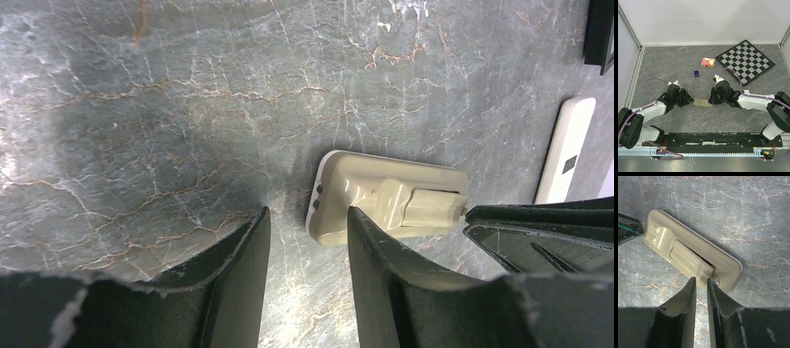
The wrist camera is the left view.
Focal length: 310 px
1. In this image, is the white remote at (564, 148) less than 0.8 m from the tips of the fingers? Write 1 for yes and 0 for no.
1
